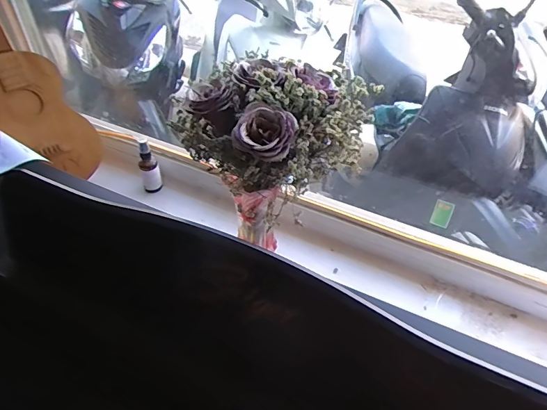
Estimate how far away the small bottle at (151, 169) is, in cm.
81.2
